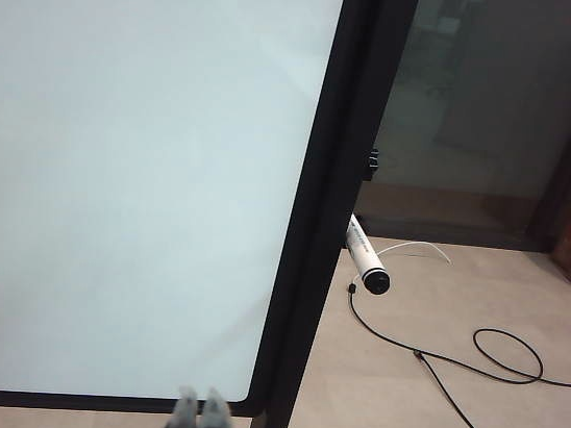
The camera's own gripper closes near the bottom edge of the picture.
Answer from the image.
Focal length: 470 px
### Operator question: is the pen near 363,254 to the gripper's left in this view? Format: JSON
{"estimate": false}

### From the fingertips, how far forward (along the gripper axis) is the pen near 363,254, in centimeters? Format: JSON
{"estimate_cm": 18.1}

